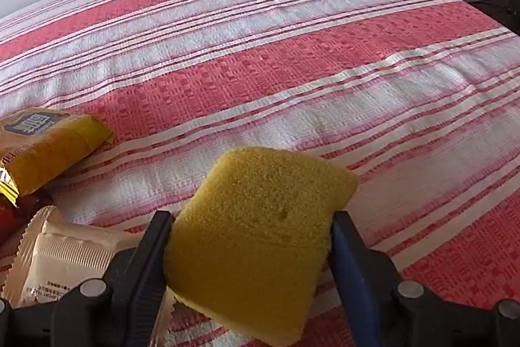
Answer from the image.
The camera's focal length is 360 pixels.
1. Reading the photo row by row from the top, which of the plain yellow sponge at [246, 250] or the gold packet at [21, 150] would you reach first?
The gold packet.
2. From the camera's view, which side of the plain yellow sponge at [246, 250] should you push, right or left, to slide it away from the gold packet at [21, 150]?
Left.
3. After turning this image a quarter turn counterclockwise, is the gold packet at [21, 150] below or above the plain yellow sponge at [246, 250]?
Below.
